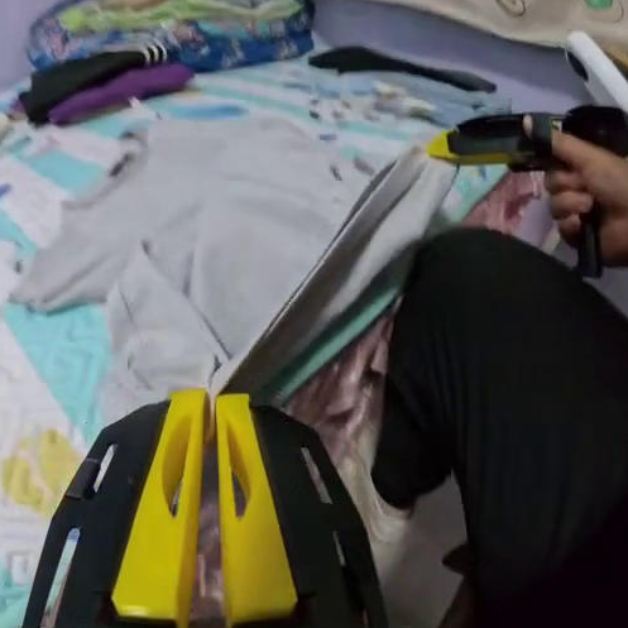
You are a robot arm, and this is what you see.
depth to the surface at (61, 350) - 273 millimeters.
camera depth of the surface at (187, 110) - 772 millimeters.
deeper of the surface at (54, 407) and the surface at (244, 111) - The surface at (244, 111).
